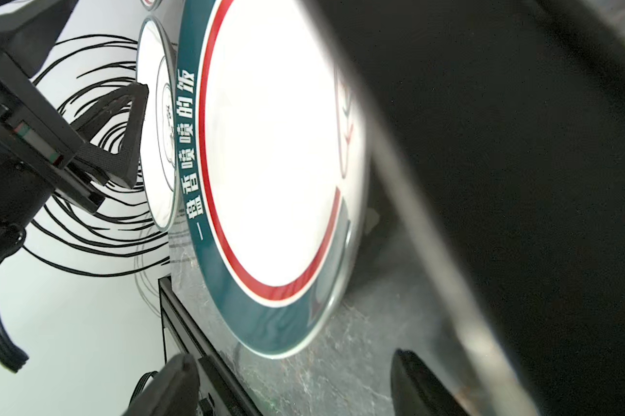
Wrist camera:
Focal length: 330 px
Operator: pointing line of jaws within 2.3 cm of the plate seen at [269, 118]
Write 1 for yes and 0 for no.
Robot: 0
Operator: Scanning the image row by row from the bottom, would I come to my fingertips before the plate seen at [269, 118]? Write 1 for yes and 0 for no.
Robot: 1
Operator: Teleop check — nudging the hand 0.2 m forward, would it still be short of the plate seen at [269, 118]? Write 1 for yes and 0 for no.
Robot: 0
